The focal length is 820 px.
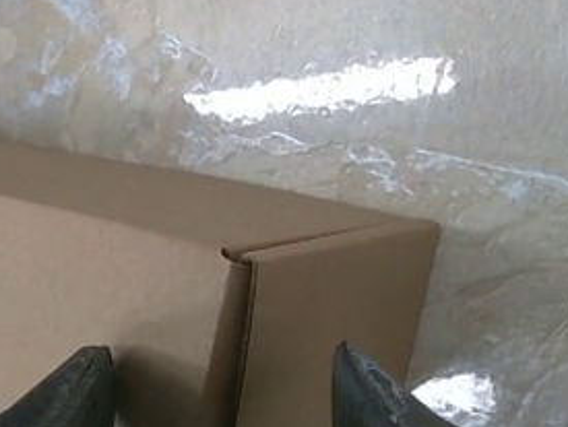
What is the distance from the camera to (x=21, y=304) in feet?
0.52

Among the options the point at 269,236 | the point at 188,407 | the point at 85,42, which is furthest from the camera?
the point at 85,42

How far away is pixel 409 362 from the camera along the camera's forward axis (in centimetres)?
22.1

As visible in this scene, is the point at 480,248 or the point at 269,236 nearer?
the point at 269,236

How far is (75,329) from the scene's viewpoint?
15.2cm

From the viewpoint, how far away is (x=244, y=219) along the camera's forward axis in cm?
17.2

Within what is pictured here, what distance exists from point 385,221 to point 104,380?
91mm

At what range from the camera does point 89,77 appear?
27.4cm

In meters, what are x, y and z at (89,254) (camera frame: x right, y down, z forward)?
(-0.037, 0.008, 0.151)

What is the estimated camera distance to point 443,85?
21.4 cm

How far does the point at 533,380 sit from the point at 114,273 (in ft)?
0.38

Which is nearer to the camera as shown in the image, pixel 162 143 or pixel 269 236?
pixel 269 236

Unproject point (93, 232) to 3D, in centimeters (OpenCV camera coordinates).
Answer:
(-3.6, 0.4, 15.0)

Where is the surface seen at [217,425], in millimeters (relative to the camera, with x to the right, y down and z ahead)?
(-12, 38, 141)

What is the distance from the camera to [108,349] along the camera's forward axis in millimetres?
142

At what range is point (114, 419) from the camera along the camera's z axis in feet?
0.47

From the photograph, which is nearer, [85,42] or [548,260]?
[548,260]

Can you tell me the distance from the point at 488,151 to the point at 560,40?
31 mm

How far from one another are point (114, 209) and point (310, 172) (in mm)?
82

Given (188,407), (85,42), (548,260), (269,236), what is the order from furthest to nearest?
1. (85,42)
2. (548,260)
3. (269,236)
4. (188,407)

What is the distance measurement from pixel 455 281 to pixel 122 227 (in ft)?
0.33

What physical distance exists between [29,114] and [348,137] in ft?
0.41

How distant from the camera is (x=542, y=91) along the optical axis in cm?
20.2
